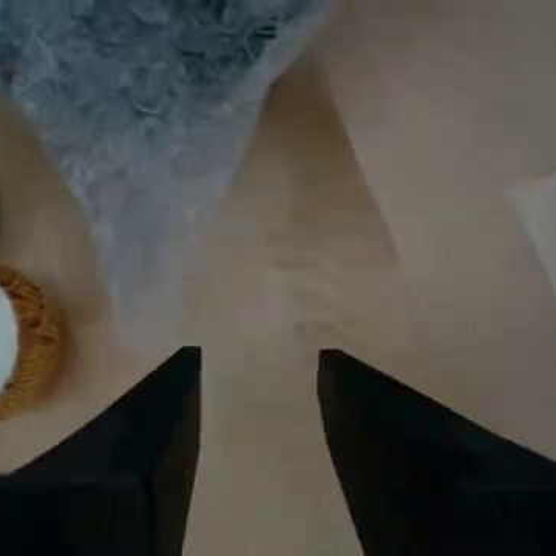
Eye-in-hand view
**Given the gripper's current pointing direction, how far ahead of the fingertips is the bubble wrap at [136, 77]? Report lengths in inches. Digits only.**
5.5

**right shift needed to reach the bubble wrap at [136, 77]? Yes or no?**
no

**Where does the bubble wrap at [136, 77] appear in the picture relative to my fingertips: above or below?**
above

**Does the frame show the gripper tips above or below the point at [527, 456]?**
above

